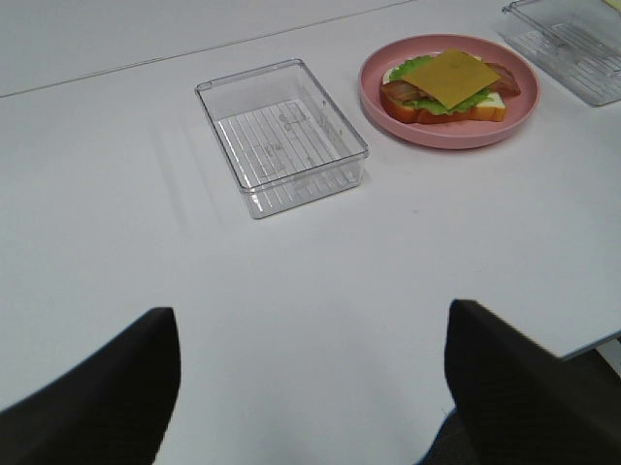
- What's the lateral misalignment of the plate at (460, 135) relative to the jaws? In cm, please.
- 16.8 centimeters to the right
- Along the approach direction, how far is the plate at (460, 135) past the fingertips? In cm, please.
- about 40.6 centimeters
